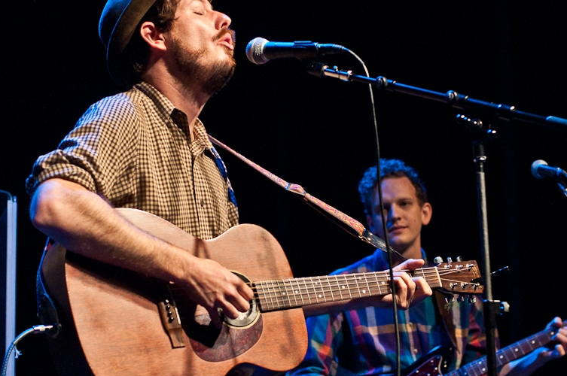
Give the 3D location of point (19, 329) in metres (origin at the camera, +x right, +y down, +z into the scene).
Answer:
(-1.83, 0.98, 4.65)

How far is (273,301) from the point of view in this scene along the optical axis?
7.88 ft

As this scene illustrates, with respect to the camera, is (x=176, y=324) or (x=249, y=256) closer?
(x=176, y=324)

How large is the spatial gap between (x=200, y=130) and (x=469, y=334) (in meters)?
2.48

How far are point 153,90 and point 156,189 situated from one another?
49cm

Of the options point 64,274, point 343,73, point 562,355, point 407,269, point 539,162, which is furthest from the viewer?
point 562,355

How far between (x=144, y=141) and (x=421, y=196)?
2914 millimetres

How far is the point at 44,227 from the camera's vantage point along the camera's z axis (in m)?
1.96

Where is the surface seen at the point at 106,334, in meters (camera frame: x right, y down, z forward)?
(-0.51, 0.42, 1.92)

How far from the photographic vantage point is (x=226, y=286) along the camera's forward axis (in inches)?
84.2

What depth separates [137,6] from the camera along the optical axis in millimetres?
2660

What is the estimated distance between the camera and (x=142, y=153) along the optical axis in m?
2.30

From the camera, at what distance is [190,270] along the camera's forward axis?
2.08 metres

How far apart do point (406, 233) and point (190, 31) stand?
2.43 meters

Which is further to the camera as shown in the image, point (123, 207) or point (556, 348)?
point (556, 348)

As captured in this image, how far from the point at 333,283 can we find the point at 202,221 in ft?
1.90

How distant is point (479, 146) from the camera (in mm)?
2271

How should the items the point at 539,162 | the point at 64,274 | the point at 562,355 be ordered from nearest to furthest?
the point at 64,274 → the point at 539,162 → the point at 562,355

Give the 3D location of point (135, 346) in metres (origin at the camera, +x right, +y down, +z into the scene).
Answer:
(-0.43, 0.47, 1.97)

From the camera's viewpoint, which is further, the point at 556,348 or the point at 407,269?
the point at 556,348

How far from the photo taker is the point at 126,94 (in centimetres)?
248

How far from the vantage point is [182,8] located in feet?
9.07

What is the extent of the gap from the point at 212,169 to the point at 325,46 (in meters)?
0.68
